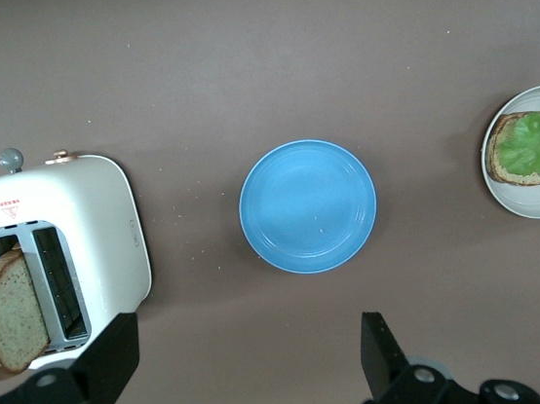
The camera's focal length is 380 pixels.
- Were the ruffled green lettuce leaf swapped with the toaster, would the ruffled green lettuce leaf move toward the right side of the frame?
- No.
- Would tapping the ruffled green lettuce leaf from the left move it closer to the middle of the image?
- No.
